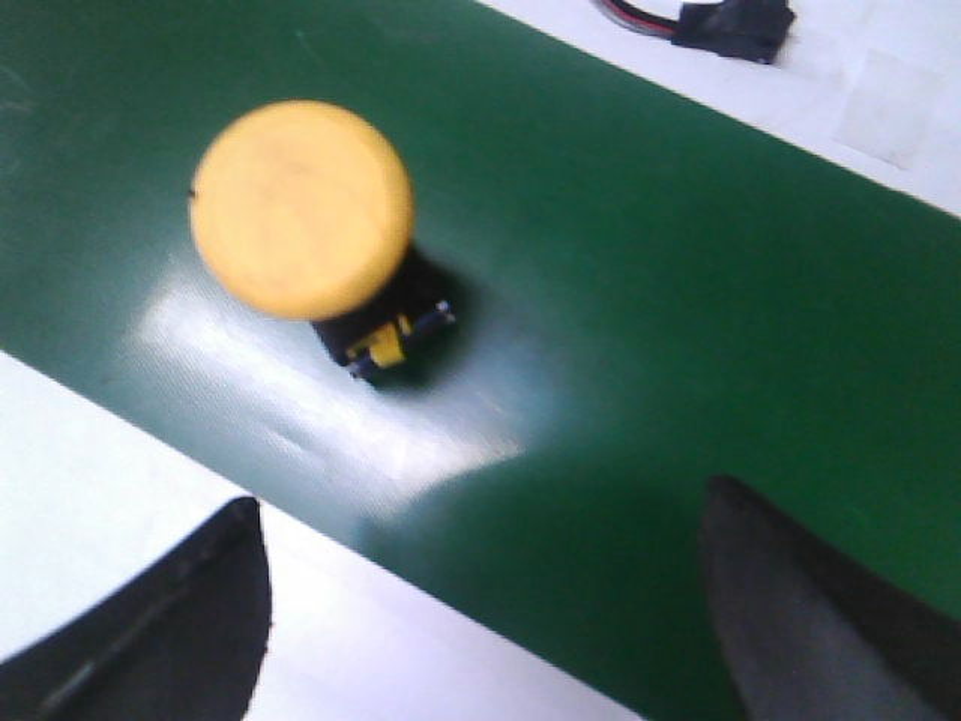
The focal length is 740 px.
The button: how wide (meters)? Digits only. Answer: 0.034
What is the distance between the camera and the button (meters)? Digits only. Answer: 0.113
